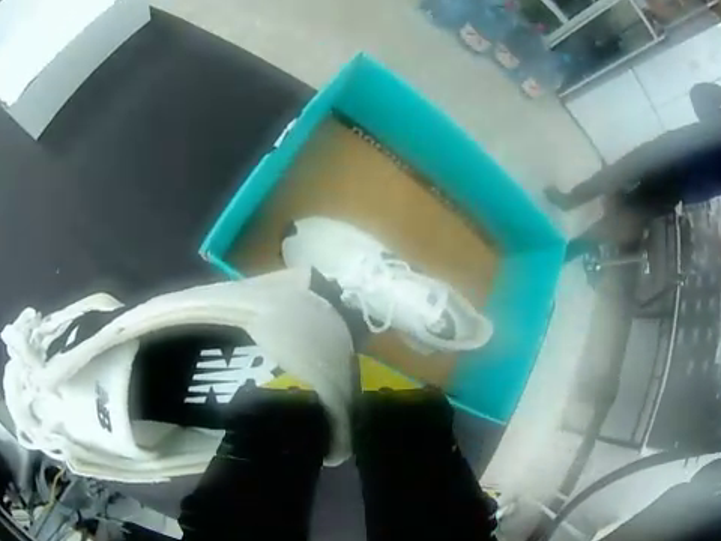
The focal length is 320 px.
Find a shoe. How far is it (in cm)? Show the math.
Location: (400, 298)
Opposite edges: (365, 321), (403, 262)
Size in the image = sqrt((403 - 365)^2 + (321 - 262)^2) = 70 px
Physical size ≈ 8.3 cm
Distance = focal length * physical size / size in the image = 320 * 8.3 / 70 = 37.9 cm
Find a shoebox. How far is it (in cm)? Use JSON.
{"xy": [373, 158], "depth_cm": 47.2}
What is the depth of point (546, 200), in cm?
177.8
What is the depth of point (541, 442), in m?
1.525
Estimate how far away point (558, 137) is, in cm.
197.2
